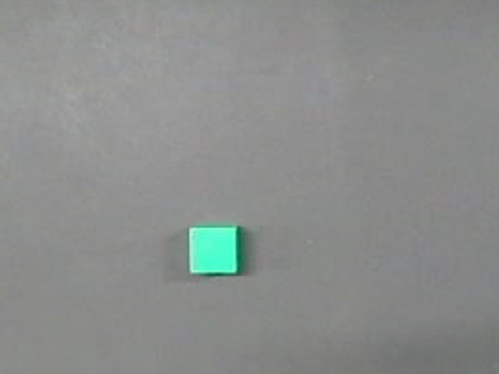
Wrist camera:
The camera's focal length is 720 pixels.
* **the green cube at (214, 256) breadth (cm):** 4
